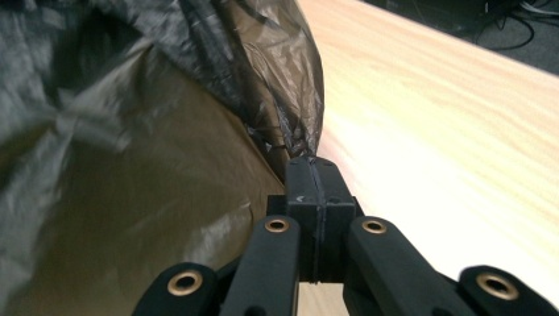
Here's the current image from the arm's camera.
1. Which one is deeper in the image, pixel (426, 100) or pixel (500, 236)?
Pixel (426, 100).
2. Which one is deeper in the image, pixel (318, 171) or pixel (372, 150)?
Pixel (372, 150).
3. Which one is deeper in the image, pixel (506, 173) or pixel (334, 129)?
Pixel (334, 129).
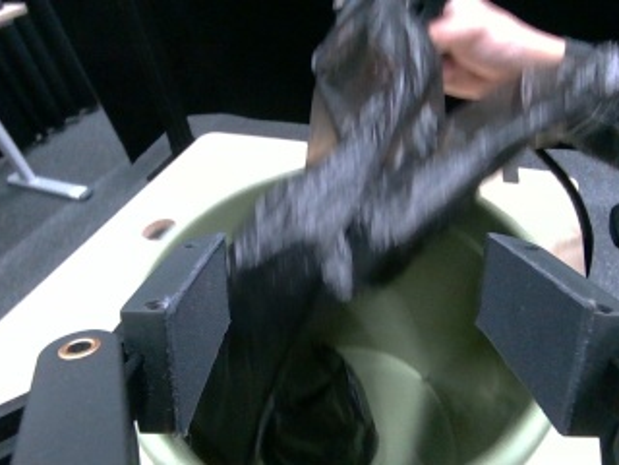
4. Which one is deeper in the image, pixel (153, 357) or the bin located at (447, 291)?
The bin located at (447, 291).
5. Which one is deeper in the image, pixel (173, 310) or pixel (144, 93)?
Pixel (144, 93).
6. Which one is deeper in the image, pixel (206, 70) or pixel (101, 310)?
Pixel (206, 70).
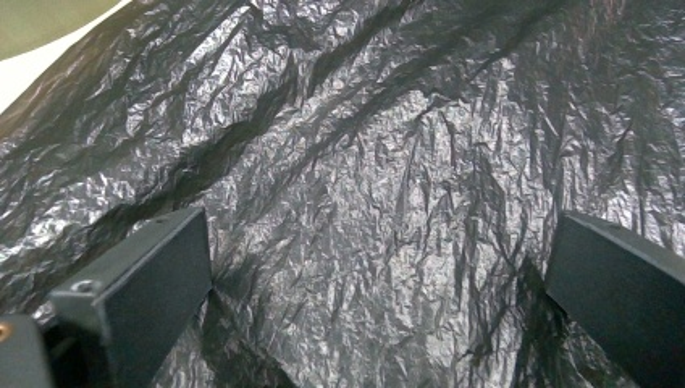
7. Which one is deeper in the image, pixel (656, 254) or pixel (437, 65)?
Pixel (437, 65).
